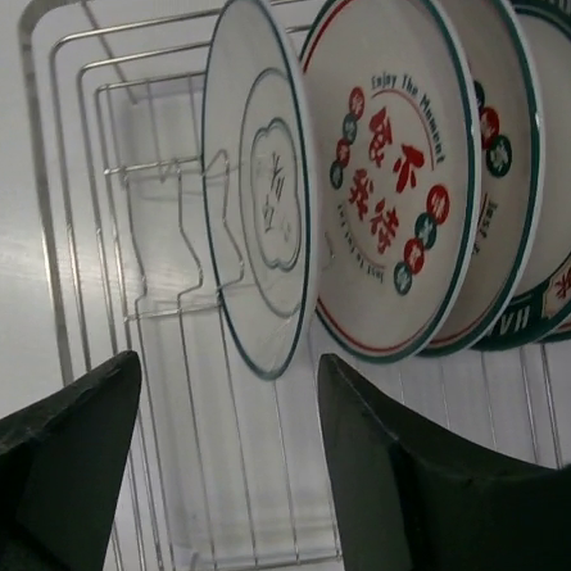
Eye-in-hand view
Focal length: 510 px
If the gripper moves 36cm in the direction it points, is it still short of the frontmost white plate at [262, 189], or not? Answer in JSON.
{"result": false}

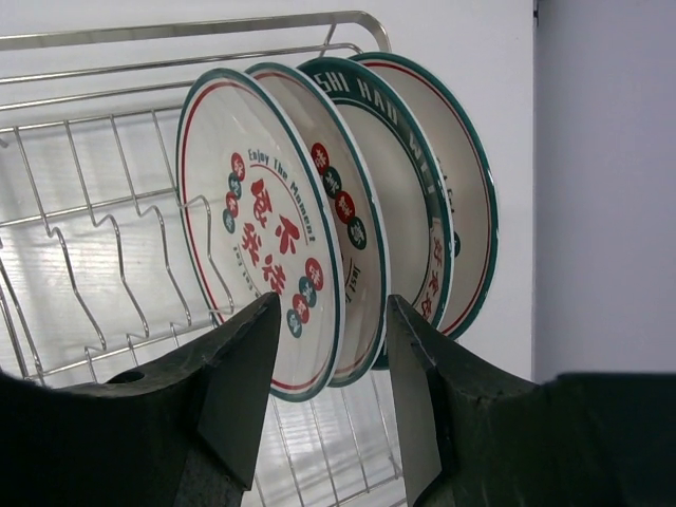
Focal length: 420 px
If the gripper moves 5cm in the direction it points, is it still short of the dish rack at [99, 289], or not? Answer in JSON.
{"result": true}

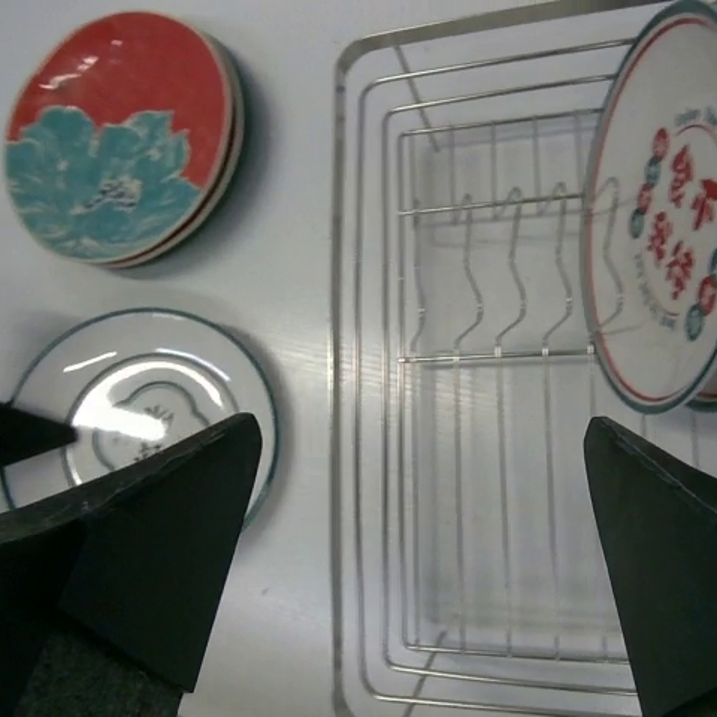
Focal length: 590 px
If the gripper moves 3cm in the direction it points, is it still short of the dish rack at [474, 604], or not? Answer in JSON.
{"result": true}

